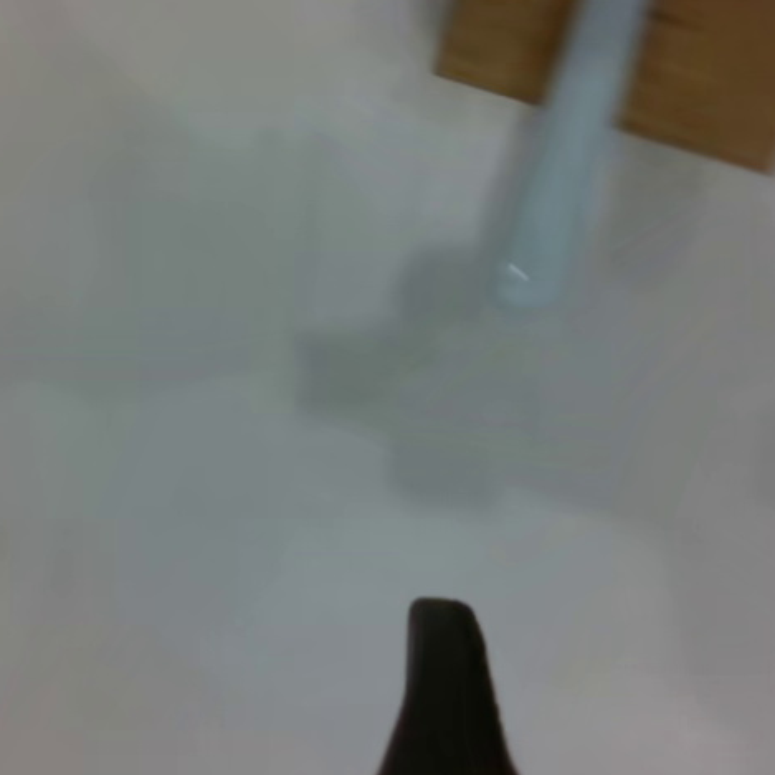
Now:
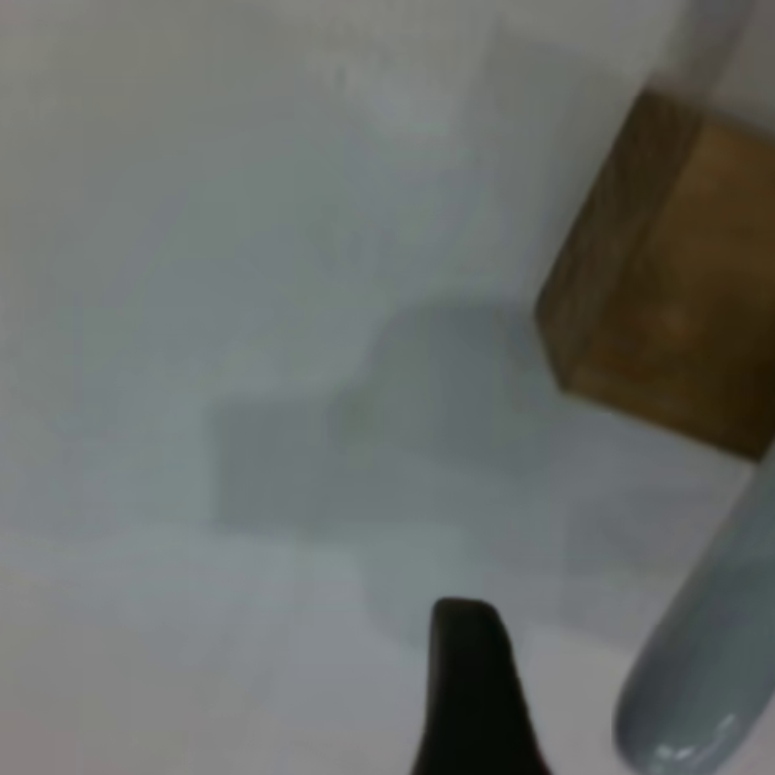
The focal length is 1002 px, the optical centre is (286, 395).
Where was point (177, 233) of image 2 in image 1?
[190, 71]
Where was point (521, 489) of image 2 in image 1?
[449, 250]
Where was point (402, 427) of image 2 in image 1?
[359, 208]
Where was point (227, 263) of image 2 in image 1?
[226, 91]
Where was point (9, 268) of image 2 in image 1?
[71, 108]
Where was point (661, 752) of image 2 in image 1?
[508, 303]
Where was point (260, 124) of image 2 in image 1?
out of view
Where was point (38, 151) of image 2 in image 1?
[91, 18]
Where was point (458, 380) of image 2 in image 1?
[396, 167]
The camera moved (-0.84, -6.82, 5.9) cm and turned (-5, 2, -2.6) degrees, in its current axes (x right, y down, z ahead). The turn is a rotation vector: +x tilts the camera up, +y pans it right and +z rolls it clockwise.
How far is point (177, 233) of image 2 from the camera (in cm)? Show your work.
In image 1: (190, 71)
Lens distortion: small
Corrected for the turn = (190, 71) rotated by (5, -2, 2.6) degrees = (168, -35)
Disparity in y = -35 - 233 = -268 px
Pixels from centre = -35 - 395 = -430 px
Depth = (focal length * move down - pixels from centre * move ahead) / disparity = (1002 * (-6.82) - (-430) * 5.9) / (-268) = (-6833.64 - (-2537)) / (-268) = -4296.64 / (-268) = 16.0 cm
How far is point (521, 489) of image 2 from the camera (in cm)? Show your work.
In image 1: (449, 250)
Lens distortion: small
Corrected for the turn = (449, 250) rotated by (5, -2, 2.6) degrees = (424, 167)
Disparity in y = 167 - 489 = -322 px
Pixels from centre = 167 - 395 = -228 px
Depth = (focal length * move down - pixels from centre * move ahead) / disparity = (1002 * (-6.82) - (-228) * 5.9) / (-322) = (-6833.64 - (-1345.2)) / (-322) = -5488.44 / (-322) = 17.0 cm
